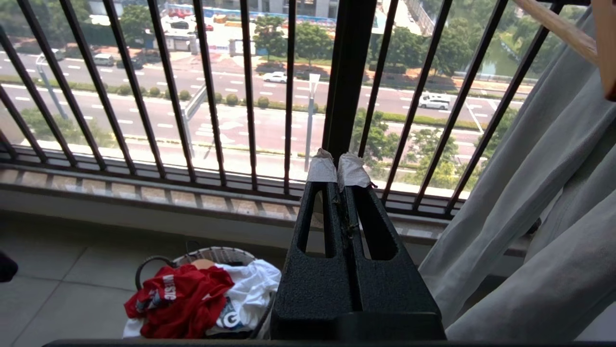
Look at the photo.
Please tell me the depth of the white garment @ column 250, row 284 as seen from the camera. 91.2cm.
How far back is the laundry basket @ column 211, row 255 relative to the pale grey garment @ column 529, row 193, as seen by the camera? 53.4cm.
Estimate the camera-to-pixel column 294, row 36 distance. 86.1cm.
